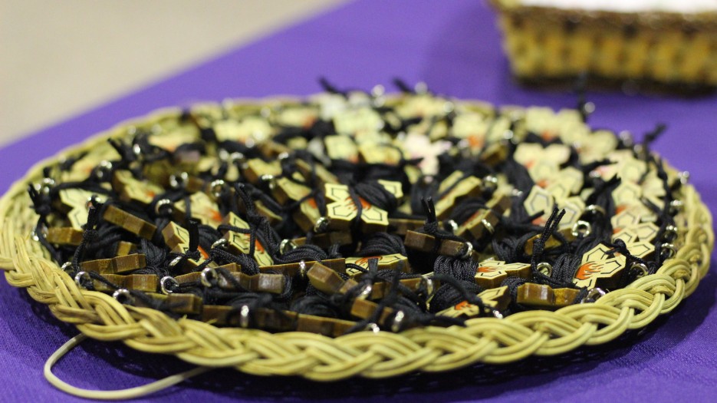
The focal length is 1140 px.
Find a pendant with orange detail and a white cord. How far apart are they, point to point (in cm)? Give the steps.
Pendant with orange detail: at (350, 209), depth ≈ 56.0 cm
White cord: at (110, 393), depth ≈ 49.1 cm
Gap in the image plane ≈ 13.0 cm
Depth gap = 56.0 − 49.1 = 6.9 cm
Straight-line distance = √(gap in the image plane² + depth gap²) = √(13.0² + 6.9²) = 14.7 cm
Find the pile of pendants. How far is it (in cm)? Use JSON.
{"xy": [360, 214], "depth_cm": 55.4}
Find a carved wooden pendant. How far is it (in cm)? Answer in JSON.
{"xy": [475, 310], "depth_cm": 49.8}
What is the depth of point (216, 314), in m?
0.494
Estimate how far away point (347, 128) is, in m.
0.673
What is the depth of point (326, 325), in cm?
49.0
